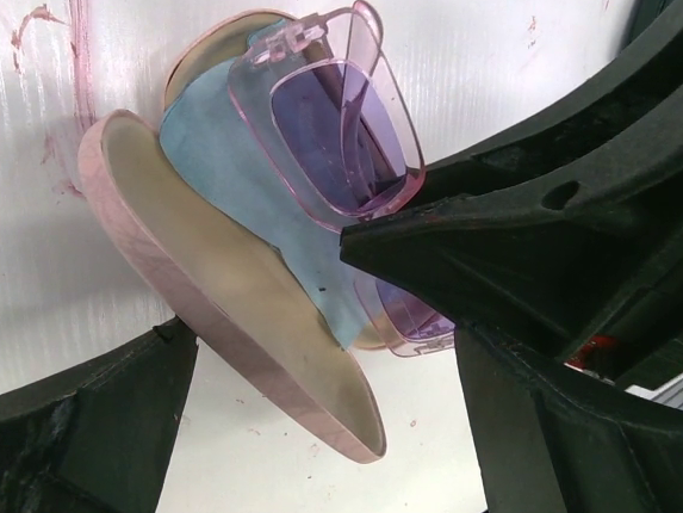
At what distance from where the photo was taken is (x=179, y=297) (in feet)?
0.40

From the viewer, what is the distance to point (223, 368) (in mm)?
202

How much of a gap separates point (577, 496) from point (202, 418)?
165 mm

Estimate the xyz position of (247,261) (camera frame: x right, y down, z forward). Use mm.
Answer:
(-33, 2, 167)

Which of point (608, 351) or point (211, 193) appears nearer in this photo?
point (608, 351)

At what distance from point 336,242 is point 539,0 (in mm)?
204

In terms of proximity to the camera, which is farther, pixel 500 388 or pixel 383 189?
pixel 383 189

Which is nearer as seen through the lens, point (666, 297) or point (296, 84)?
point (666, 297)

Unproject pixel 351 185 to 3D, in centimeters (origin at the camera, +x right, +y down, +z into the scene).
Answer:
(0.3, -2.4, 15.6)

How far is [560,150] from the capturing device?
0.451ft

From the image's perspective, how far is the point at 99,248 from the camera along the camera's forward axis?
0.16 m

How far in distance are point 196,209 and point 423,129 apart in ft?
0.44

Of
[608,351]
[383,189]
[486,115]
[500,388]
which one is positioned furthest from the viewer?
[486,115]

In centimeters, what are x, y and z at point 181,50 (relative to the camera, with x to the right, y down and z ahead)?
(-5.6, -7.2, 16.5)

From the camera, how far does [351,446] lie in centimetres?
15.0

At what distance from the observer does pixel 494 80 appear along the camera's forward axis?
0.863 feet

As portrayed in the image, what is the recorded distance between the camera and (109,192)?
10.9 centimetres

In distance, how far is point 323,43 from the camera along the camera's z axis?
0.428 feet

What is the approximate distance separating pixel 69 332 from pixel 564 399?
0.16 m

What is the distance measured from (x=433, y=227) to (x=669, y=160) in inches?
2.48

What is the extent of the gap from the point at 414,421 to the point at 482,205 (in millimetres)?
200

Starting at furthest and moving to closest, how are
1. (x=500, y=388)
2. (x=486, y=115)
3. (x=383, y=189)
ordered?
(x=486, y=115) → (x=383, y=189) → (x=500, y=388)

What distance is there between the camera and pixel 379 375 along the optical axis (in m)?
0.26
